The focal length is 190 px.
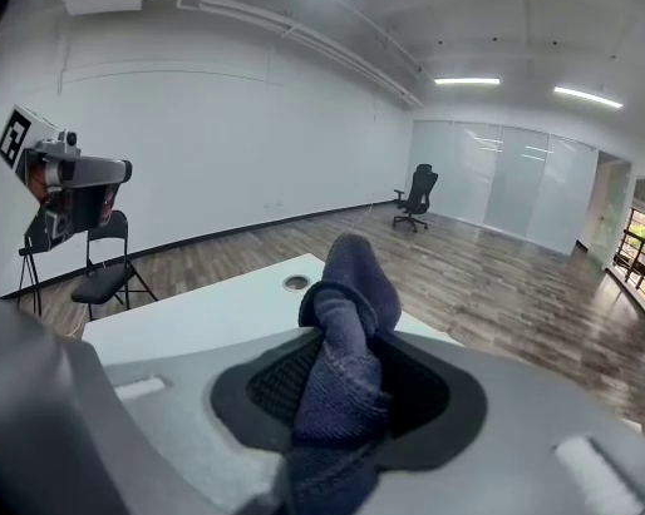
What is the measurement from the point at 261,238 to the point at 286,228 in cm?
46.9

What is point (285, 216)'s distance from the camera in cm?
297.5

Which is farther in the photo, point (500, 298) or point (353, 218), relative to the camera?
point (353, 218)

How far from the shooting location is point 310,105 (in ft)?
7.859

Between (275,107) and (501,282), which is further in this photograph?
(275,107)

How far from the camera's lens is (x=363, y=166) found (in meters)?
3.431

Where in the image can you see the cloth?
(346, 311)

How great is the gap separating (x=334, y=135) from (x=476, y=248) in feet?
9.553

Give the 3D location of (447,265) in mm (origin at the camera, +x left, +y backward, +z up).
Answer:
(-1413, -1875, -105)

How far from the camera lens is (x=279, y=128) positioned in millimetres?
2332

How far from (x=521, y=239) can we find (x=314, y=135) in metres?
4.346

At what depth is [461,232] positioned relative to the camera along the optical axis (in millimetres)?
2802

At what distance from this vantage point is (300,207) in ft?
10.047

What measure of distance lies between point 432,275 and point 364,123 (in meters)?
3.058

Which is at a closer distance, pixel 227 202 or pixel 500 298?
pixel 500 298

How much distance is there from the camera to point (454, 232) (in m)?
2.766

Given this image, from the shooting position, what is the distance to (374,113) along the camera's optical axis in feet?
9.955

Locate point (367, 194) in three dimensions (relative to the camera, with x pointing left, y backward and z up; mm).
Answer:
(-929, -3789, 1333)
